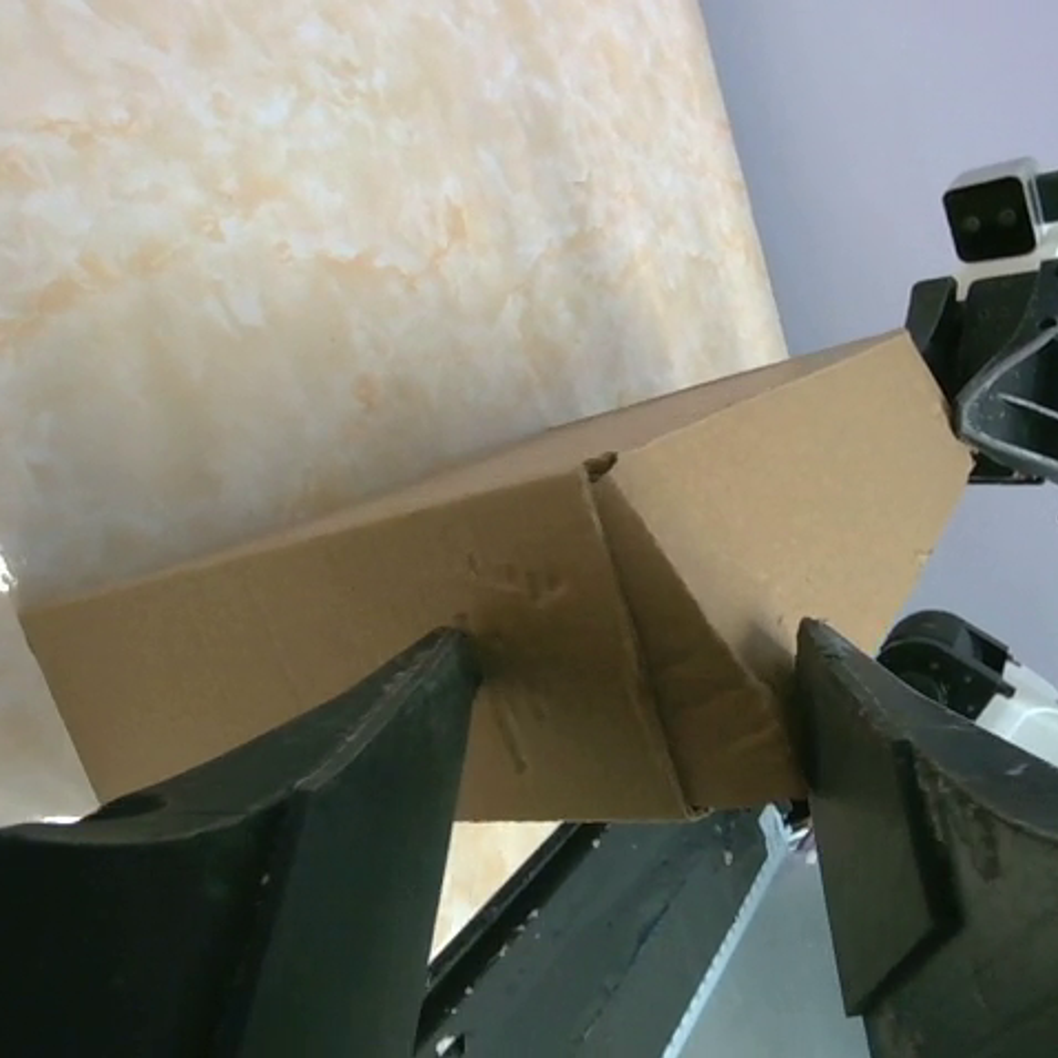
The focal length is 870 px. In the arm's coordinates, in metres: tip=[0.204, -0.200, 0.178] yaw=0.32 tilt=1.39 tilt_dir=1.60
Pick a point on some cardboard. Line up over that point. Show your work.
Cardboard: at (634, 563)
Where the gripper would land: (627, 644)
Error right in the image ≈ -0.020 m
Error up in the image ≈ 0.007 m
Image right, in the arm's axes = (cos(yaw), sin(yaw)) = (cos(0.32), sin(0.32)) = (0.949, 0.315)
Image up, in the arm's axes = (-sin(yaw), cos(yaw)) = (-0.315, 0.949)
Move = error right × image right + error up × image up = -0.020 × (0.949, 0.315) + 0.007 × (-0.315, 0.949) = (-0.021, 0.000) m
Target = tip + move = (0.204, -0.200) + (-0.021, 0.000) = (0.183, -0.200) m
Length of the move = √((-0.021)² + 0.000²) = 0.021 m
Lined up before the move (within 0.02 m)? 0.021 ≥ 0.02, so no
